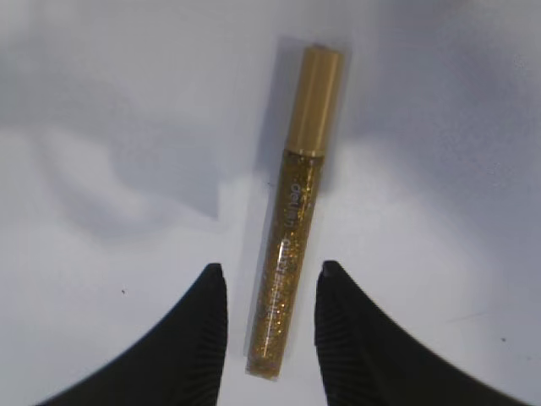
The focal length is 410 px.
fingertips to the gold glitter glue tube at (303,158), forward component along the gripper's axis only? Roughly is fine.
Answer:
0.03 m
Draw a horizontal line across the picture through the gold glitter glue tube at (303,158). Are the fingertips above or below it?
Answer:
below
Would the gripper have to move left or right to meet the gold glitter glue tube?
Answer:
right
